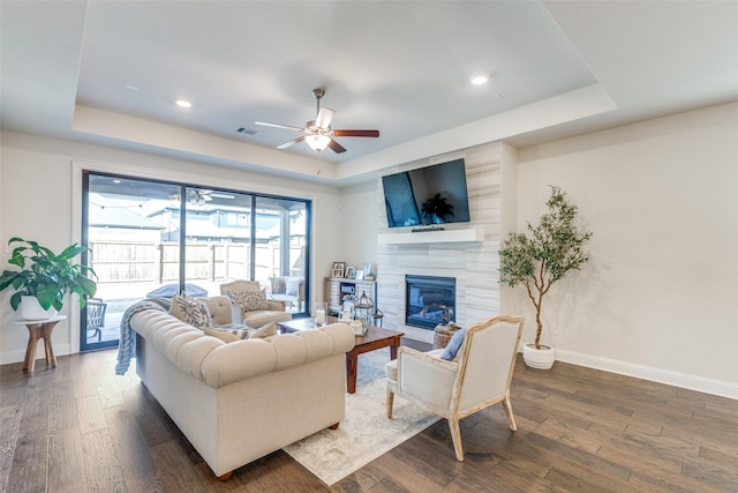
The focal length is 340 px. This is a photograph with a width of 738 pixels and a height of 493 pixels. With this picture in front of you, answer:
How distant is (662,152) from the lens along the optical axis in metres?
3.71

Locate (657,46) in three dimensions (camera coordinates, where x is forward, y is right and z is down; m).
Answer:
(2.44, 2.07, -1.43)

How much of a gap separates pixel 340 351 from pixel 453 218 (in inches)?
119

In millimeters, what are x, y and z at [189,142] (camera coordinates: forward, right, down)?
(4895, -2583, -1495)

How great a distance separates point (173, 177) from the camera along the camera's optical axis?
527cm

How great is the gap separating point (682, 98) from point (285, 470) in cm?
467

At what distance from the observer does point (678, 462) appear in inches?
90.0

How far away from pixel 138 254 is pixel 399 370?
456 cm

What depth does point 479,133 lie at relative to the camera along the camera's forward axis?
4.55 m

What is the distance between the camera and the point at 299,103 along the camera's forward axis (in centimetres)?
398

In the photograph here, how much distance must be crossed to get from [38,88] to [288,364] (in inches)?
132

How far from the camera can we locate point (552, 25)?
2.58 m

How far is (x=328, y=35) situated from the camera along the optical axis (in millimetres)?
2717

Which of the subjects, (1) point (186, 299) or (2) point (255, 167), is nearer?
(1) point (186, 299)

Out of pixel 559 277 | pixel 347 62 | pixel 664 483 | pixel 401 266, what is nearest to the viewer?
pixel 664 483

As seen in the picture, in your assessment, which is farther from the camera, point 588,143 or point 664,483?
point 588,143

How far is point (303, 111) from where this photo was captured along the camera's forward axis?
13.8 ft

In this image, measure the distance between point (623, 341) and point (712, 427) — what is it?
1251 millimetres

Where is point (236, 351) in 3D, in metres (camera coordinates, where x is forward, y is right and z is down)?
(1.96, -0.76, 0.61)

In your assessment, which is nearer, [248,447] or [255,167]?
[248,447]

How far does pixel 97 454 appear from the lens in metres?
2.28

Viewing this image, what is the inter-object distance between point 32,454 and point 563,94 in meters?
5.57

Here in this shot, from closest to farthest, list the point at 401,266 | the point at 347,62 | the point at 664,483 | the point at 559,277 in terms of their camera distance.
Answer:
the point at 664,483, the point at 347,62, the point at 559,277, the point at 401,266
